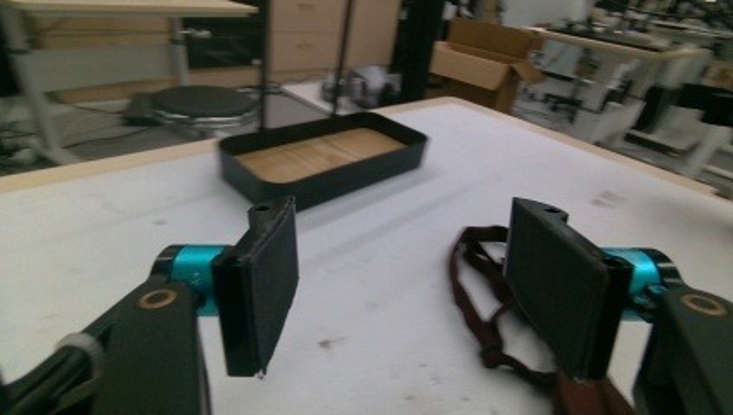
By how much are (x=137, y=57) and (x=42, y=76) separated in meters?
0.367

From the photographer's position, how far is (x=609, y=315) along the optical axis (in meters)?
0.071

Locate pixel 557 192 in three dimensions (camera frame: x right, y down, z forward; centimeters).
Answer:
(20.2, -1.6, 39.6)

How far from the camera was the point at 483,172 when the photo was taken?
41.6cm

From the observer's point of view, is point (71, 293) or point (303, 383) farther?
point (71, 293)

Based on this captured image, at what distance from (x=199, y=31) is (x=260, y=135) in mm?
2461

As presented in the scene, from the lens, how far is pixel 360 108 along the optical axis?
2.476 m

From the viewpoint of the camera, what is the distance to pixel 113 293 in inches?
8.20

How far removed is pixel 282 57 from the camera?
9.200 ft

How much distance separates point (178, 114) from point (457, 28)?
5.746 ft

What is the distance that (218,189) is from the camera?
31.3 cm

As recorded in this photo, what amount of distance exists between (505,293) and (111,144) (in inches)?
77.48

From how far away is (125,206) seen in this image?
277mm

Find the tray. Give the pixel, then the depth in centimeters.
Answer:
[346, 178], 32.2 centimeters

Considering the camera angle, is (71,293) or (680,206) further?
(680,206)

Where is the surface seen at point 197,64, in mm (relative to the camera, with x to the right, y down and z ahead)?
(-1111, -939, 2455)

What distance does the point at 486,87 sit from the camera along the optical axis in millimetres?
1883

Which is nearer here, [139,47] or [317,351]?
[317,351]
